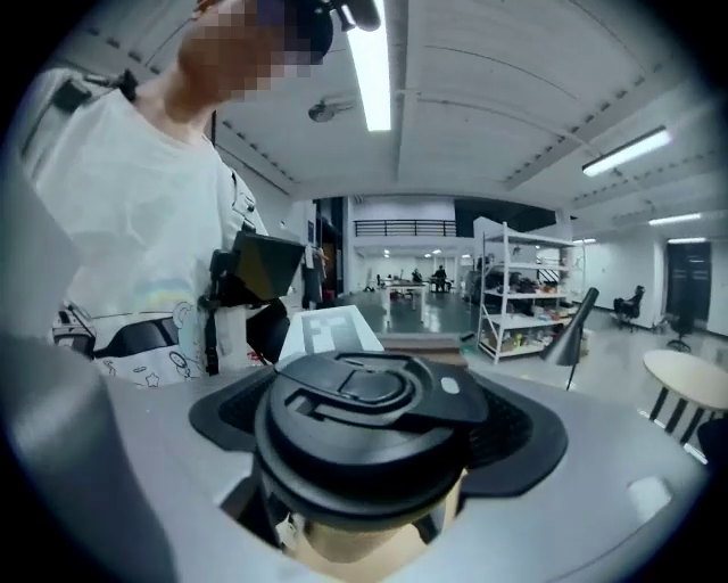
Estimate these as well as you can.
pixel <373, 165> z-depth: 2.17 metres
farther object (pixel <296, 149> | pixel <490, 194>): pixel <490, 194>
estimated depth of pixel <482, 180>: 2.16 metres
depth to pixel <380, 164>: 2.13 metres
depth of pixel <457, 360>: 2.02 metres
